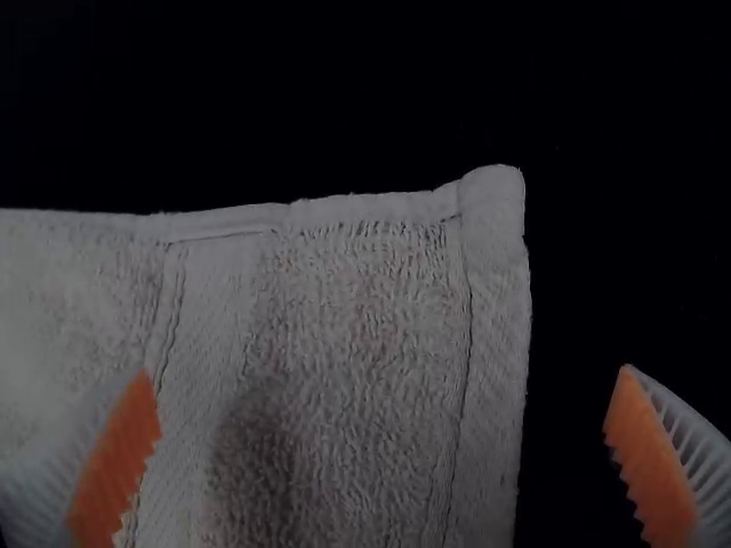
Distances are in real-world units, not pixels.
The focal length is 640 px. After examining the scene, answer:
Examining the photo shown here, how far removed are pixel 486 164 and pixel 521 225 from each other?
0.070 feet

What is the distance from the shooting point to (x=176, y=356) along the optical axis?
0.142 m

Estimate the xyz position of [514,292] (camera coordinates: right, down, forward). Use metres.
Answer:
(0.028, 0.001, 0.123)

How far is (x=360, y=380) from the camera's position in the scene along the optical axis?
0.417 ft

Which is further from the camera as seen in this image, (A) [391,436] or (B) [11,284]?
(B) [11,284]

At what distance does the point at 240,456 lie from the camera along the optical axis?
0.420 ft

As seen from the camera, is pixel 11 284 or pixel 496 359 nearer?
pixel 496 359

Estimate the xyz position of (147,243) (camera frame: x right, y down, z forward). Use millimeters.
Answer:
(-60, -11, 157)

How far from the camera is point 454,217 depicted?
13.2 cm

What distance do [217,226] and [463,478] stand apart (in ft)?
0.279

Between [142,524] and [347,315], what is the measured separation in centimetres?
7.0

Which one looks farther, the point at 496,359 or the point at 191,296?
the point at 191,296

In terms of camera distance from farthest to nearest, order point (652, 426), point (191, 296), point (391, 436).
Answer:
point (191, 296), point (391, 436), point (652, 426)

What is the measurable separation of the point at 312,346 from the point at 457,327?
0.101ft

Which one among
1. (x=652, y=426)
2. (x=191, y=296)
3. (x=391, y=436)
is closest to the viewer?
(x=652, y=426)

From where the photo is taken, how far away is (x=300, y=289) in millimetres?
139

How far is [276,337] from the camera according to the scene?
136 millimetres

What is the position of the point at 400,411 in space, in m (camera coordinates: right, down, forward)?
(0.005, 0.025, 0.123)

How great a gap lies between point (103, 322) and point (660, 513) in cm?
13.8

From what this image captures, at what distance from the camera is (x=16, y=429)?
14.9cm

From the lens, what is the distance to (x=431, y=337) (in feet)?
0.414

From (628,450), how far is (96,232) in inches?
5.82

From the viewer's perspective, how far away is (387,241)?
0.137 m
